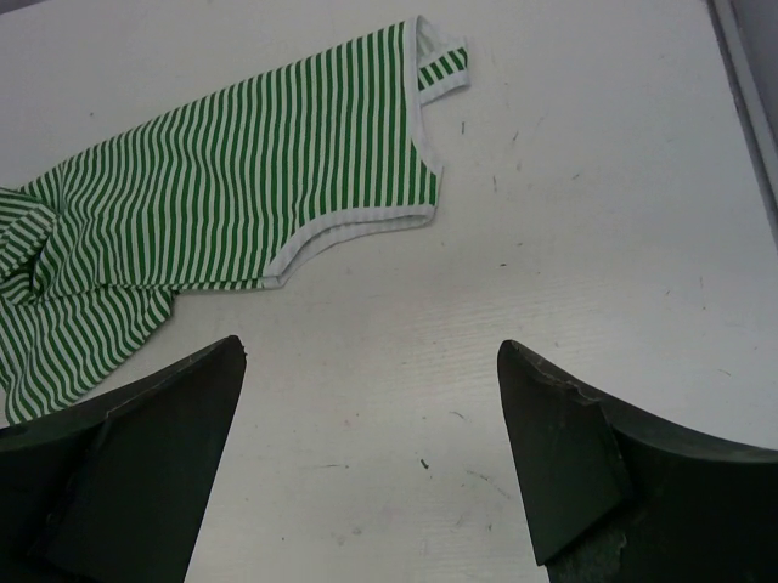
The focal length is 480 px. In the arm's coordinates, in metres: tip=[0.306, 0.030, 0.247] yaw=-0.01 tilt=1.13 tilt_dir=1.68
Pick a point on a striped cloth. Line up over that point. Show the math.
Striped cloth: at (304, 158)
Going straight down, the gripper lands at: (451, 388)
Offset right in the image ≈ -0.128 m
Offset up in the image ≈ 0.206 m
Image right, in the arm's axes = (cos(yaw), sin(yaw)) = (cos(-0.01), sin(-0.01)) = (1.000, -0.010)
Image up, in the arm's axes = (-sin(yaw), cos(yaw)) = (0.010, 1.000)
Move = offset right * image right + offset up * image up = -0.128 * (1.000, -0.010) + 0.206 * (0.010, 1.000) = (-0.126, 0.207) m
New position = tip + move = (0.306, 0.030) + (-0.126, 0.207) = (0.180, 0.237) m
Distance to move = sqrt((-0.126)^2 + 0.207^2) = 0.242 m
Lined up before moving (within 0.02 m)? 0.242 >= 0.02, so no
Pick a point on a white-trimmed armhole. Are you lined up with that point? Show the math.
White-trimmed armhole: at (336, 227)
Going straight down, the gripper lands at: (451, 388)
Offset right in the image ≈ -0.096 m
Offset up in the image ≈ 0.138 m
Image right, in the arm's axes = (cos(yaw), sin(yaw)) = (cos(-0.01), sin(-0.01)) = (1.000, -0.010)
Image up, in the arm's axes = (-sin(yaw), cos(yaw)) = (0.010, 1.000)
Move = offset right * image right + offset up * image up = -0.096 * (1.000, -0.010) + 0.138 * (0.010, 1.000) = (-0.095, 0.139) m
New position = tip + move = (0.306, 0.030) + (-0.095, 0.139) = (0.211, 0.169) m
Distance to move = sqrt((-0.095)^2 + 0.139^2) = 0.168 m
Lined up (within 0.02 m)? 0.168 >= 0.02, so no
